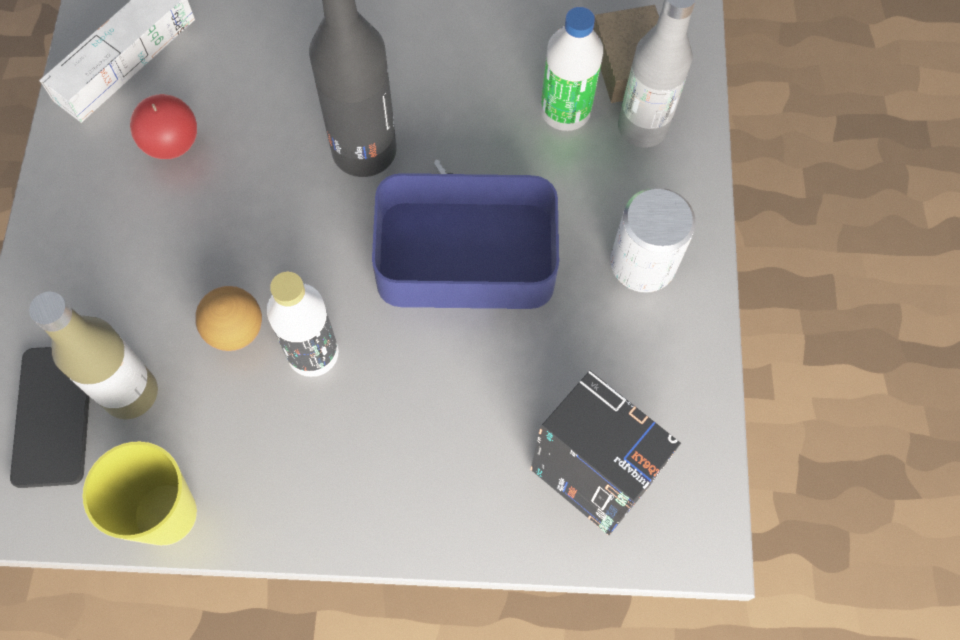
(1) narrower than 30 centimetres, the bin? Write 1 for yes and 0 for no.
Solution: 1
